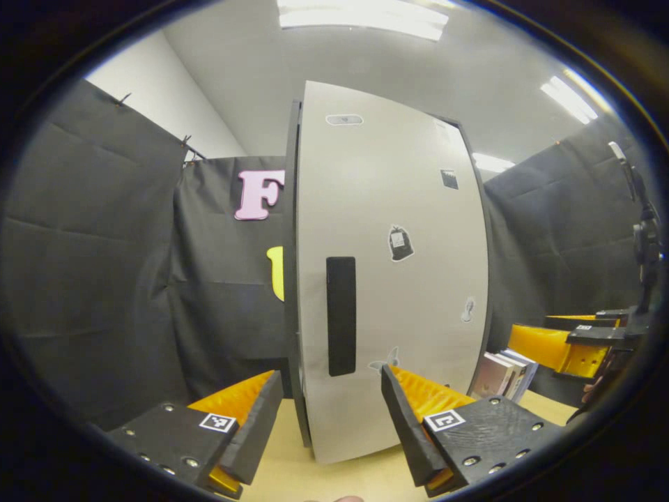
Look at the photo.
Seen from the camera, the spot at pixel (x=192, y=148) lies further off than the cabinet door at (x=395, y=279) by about 77 cm.
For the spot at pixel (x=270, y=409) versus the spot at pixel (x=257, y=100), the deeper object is the spot at pixel (x=257, y=100).
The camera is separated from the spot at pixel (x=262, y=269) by 100 cm.
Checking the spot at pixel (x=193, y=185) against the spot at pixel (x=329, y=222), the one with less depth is the spot at pixel (x=329, y=222).
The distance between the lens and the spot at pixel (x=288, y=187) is 35 cm.
